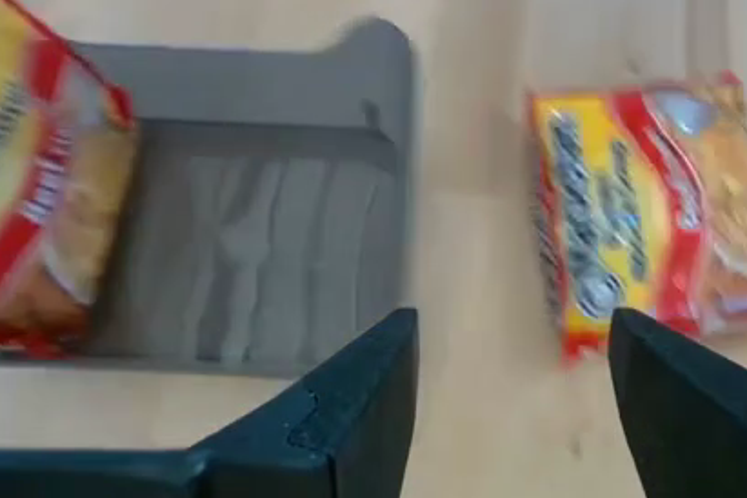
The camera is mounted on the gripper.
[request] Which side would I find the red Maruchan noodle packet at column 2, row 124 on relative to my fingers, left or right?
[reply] Left
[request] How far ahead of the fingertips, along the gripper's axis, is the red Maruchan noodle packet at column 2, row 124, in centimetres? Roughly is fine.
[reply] 12 centimetres
